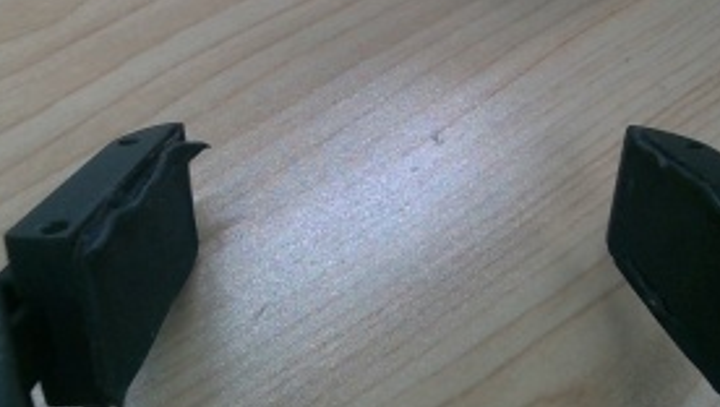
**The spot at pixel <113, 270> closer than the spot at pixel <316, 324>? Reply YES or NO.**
YES.

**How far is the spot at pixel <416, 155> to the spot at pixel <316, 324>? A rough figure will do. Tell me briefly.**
They're about 40 millimeters apart.

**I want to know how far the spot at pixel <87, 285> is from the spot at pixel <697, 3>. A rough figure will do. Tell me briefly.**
Roughly 154 millimeters in a straight line.

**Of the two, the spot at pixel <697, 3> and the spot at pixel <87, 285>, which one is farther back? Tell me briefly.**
The spot at pixel <697, 3>, it's more distant.

